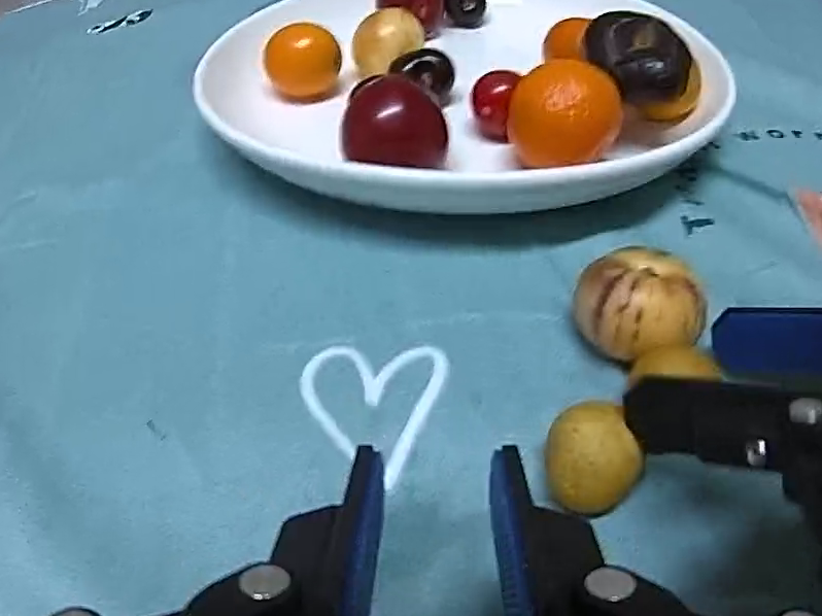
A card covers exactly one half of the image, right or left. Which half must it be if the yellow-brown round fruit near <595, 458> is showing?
left

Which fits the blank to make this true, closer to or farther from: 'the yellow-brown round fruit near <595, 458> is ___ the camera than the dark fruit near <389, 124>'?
closer to

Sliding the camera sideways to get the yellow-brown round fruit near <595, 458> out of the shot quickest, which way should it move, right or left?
left

